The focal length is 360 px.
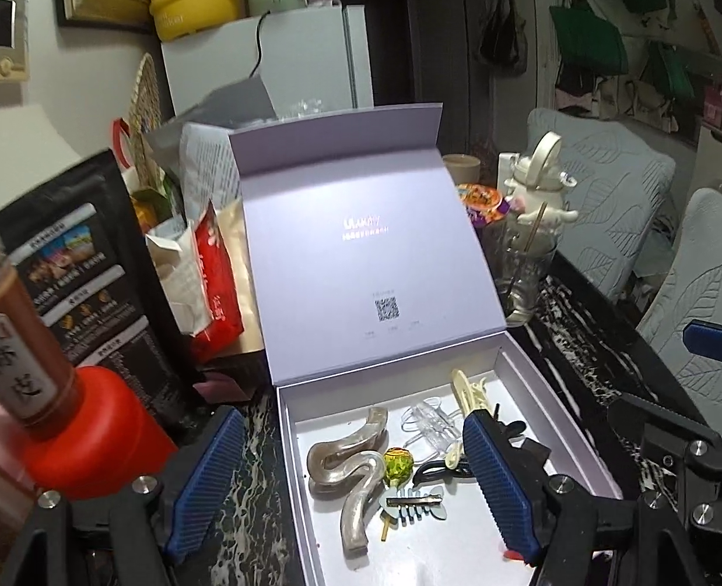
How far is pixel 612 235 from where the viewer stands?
0.59 meters

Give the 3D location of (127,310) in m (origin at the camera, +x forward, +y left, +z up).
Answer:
(0.240, 0.184, -0.011)

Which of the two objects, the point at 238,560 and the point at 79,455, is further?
the point at 238,560

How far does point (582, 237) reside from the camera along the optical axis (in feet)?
2.18

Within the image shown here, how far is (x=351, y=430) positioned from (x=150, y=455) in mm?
180

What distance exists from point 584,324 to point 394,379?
0.28 metres

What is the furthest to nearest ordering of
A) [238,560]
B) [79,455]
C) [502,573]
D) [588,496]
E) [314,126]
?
[314,126] > [238,560] > [502,573] > [79,455] > [588,496]

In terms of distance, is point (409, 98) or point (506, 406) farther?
point (409, 98)

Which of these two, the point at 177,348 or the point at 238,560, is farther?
the point at 177,348

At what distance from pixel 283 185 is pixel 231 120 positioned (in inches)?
6.67

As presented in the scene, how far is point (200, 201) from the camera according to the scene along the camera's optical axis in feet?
1.41

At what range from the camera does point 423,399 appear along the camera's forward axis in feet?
1.09

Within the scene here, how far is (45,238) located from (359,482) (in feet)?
0.98

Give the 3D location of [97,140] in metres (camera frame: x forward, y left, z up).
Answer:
(0.483, 0.480, 0.292)

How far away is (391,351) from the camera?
30.7 centimetres

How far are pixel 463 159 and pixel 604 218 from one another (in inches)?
13.01

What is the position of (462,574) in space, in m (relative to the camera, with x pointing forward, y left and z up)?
(0.196, -0.078, -0.206)

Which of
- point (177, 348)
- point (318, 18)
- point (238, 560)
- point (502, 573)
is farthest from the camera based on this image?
point (318, 18)

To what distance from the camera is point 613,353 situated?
355 mm

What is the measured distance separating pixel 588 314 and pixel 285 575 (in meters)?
0.46

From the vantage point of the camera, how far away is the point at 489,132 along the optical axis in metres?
2.31

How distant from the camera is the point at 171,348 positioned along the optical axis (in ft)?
0.94

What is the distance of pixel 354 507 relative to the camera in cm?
21.9
